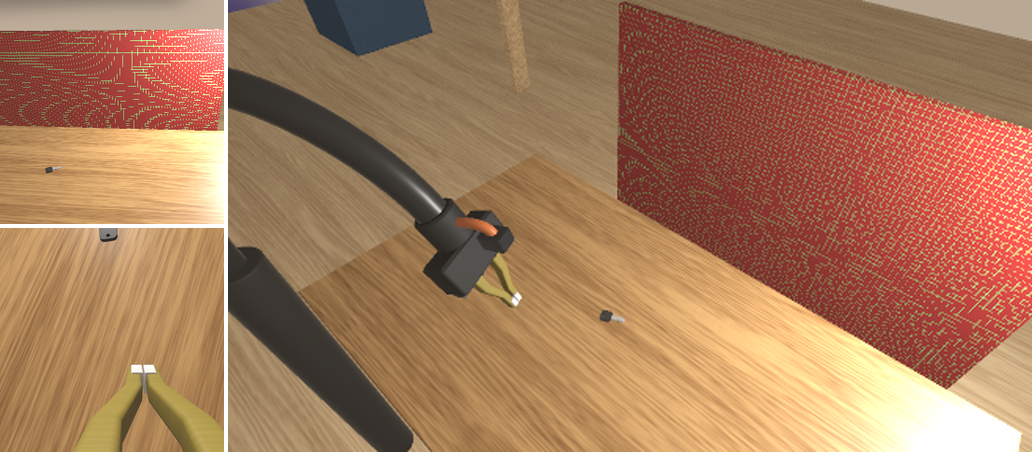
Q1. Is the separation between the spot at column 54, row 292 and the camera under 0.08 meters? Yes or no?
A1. No

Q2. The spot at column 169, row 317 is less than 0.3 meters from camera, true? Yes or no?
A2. Yes

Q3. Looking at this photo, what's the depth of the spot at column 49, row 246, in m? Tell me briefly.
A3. Roughly 0.18 meters.

